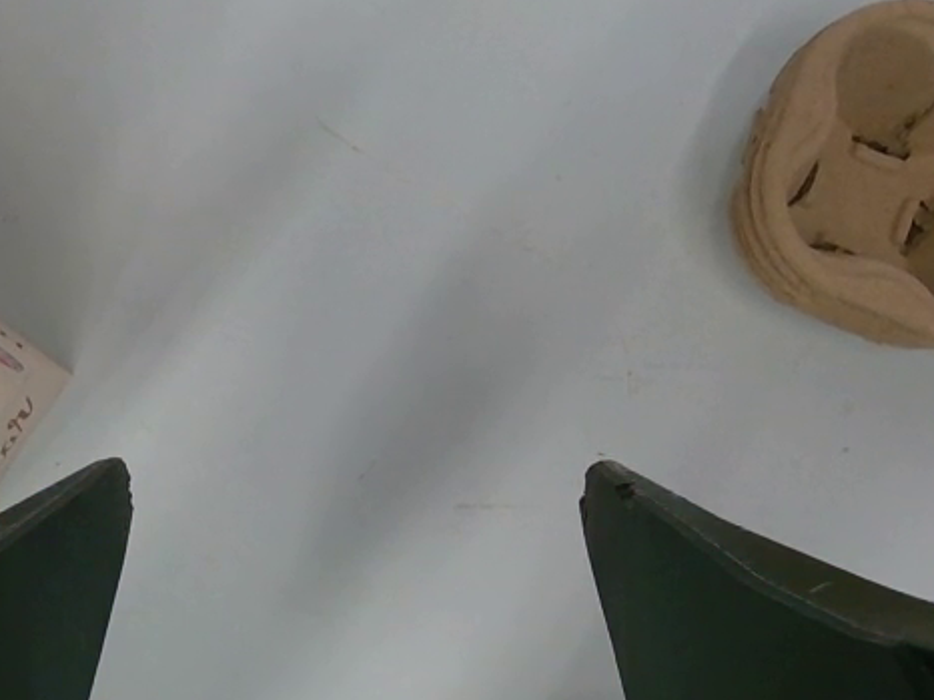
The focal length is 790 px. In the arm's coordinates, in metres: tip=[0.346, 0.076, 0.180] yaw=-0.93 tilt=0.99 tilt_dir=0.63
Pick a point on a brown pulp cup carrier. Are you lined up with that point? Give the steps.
Brown pulp cup carrier: pixel (864, 187)
Where the gripper would land, going straight down: (355, 471)
Error right in the image ≈ 0.192 m
Error up in the image ≈ 0.104 m
Image right, in the arm's axes = (cos(yaw), sin(yaw)) = (cos(-0.93), sin(-0.93)) = (0.598, -0.802)
Image up, in the arm's axes = (-sin(yaw), cos(yaw)) = (0.802, 0.598)
Move = error right × image right + error up × image up = 0.192 × (0.598, -0.802) + 0.104 × (0.802, 0.598) = (0.198, -0.092) m
Goal = tip + move = (0.346, 0.076) + (0.198, -0.092) = (0.544, -0.016) m
Distance to move = √(0.198² + (-0.092)²) = 0.218 m
Lined up (within 0.02 m)? 0.218 ≥ 0.02, so no
